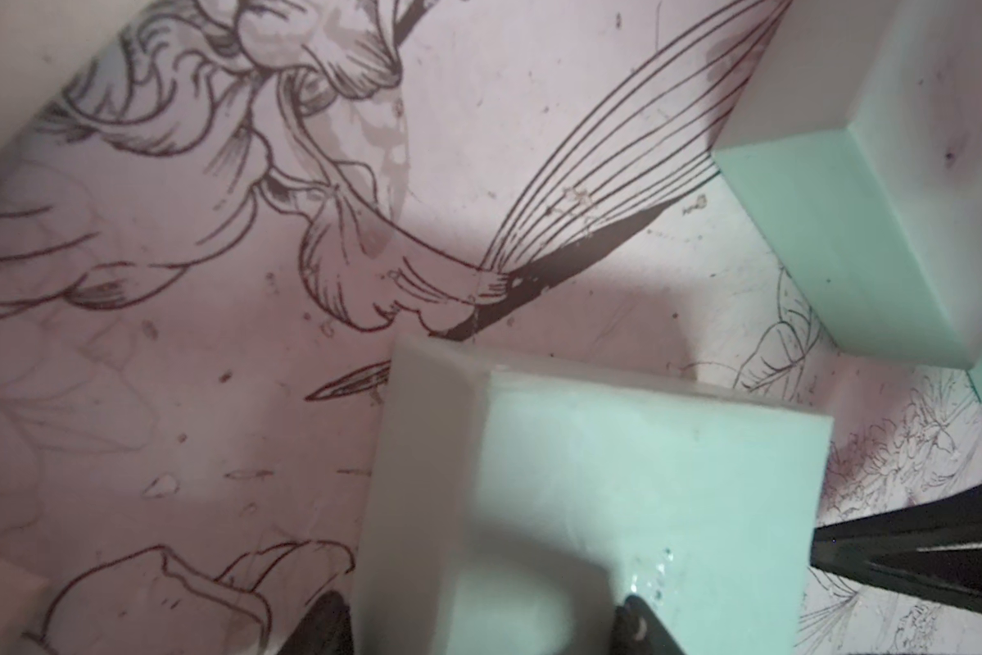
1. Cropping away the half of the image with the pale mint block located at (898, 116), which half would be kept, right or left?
left
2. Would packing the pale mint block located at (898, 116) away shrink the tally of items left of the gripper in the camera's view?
no
